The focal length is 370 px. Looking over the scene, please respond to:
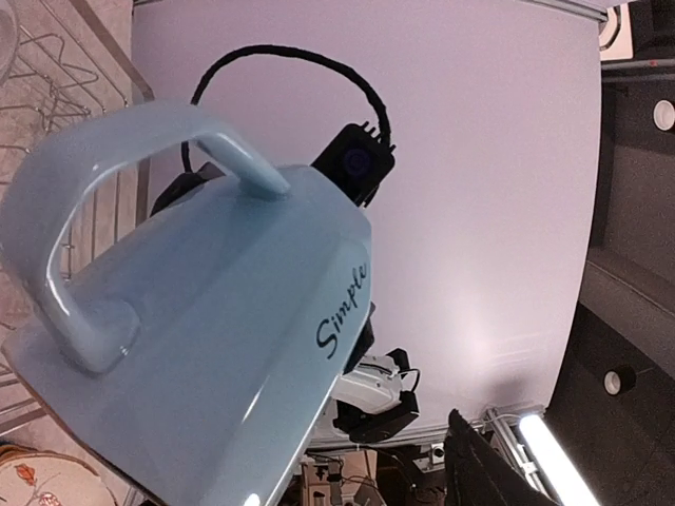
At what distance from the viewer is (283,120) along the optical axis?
0.622 meters

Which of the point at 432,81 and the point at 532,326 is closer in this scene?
the point at 432,81

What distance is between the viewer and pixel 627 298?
6.917 ft

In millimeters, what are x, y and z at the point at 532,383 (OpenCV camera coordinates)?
(521, 348, 871)

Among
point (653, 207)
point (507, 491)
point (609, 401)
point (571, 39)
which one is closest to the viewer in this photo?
point (507, 491)

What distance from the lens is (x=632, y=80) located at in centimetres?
177.3

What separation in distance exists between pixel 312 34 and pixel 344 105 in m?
0.144

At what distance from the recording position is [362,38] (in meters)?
0.584

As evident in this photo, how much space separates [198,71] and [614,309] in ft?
9.689

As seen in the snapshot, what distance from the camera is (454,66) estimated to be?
61.1cm

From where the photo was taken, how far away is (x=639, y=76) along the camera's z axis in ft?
5.407

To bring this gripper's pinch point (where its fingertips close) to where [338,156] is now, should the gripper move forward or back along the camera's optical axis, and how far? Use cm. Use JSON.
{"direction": "forward", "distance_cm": 10.4}

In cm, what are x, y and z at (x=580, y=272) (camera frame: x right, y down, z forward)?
(58.8, 4.5, 77.5)

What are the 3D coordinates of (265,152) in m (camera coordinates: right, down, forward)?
(-0.130, -0.180, 0.637)

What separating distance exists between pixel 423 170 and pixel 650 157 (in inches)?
112.09

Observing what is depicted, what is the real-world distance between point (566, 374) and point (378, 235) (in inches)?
140.66

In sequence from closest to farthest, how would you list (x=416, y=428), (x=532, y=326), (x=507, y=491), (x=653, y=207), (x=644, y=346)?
(x=507, y=491), (x=532, y=326), (x=416, y=428), (x=644, y=346), (x=653, y=207)

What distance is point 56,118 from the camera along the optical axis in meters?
0.315

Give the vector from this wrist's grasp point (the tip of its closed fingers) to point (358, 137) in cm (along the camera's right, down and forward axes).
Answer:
(0.9, -11.4, 10.2)

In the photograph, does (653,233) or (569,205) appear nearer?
(569,205)

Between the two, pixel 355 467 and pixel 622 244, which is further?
pixel 622 244

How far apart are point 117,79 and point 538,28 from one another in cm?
76.5

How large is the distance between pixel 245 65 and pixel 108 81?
0.826 ft

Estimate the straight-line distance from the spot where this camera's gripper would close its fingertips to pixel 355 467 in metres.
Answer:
0.921

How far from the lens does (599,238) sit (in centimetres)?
287.8

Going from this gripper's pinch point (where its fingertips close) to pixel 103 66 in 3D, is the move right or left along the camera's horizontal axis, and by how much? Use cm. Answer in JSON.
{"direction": "left", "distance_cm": 31.1}

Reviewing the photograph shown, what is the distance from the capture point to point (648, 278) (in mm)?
2092
